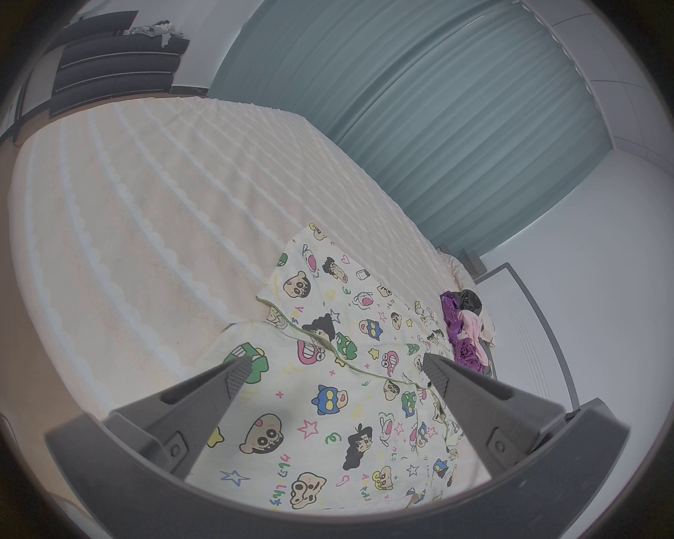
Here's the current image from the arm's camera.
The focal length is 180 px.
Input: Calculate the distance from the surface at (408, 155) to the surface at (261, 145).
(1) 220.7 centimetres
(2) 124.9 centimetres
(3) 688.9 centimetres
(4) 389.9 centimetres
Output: (2) 124.9 centimetres
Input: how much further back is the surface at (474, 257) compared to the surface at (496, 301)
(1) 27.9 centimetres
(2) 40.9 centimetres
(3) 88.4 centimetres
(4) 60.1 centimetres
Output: (2) 40.9 centimetres
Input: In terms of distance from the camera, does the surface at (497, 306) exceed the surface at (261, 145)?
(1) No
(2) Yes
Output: (2) Yes
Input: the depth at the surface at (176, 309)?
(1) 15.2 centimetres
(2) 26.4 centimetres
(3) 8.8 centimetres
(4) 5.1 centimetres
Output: (1) 15.2 centimetres
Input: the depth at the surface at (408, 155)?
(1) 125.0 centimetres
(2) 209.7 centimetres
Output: (1) 125.0 centimetres
